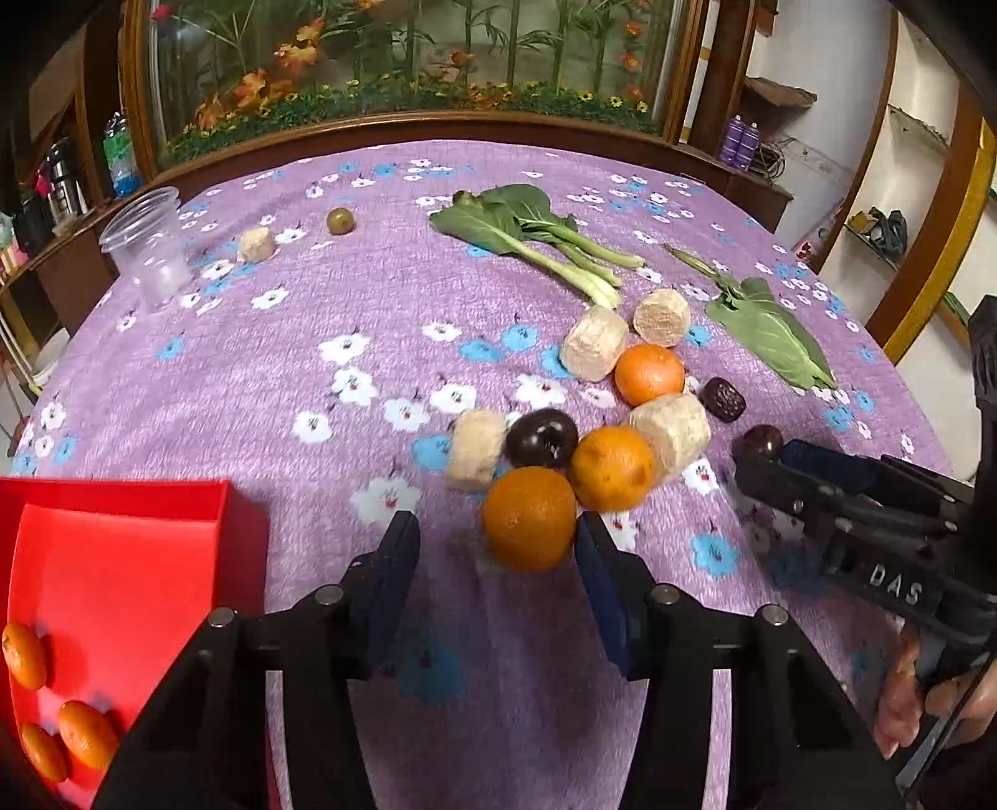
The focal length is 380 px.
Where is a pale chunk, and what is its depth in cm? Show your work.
Pixel: (593, 344)
Edges: (572, 328), (617, 359)
Size in pixels = sqrt((617 - 572)^2 + (359 - 328)^2) = 55 px
Physical size: about 2.6 cm
Depth = focal length * physical size / size in pixels = 380 * 2.6 / 55 = 18.0 cm
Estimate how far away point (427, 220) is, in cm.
29.5
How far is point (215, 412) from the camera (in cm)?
15.8
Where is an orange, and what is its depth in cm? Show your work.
Pixel: (528, 513)
Edges: (529, 466), (529, 572)
Size in pixels = 572 - 466 = 106 px
Physical size: about 3.4 cm
Depth = focal length * physical size / size in pixels = 380 * 3.4 / 106 = 12.2 cm
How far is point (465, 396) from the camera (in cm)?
17.7
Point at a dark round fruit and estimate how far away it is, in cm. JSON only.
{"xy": [541, 437], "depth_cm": 14.3}
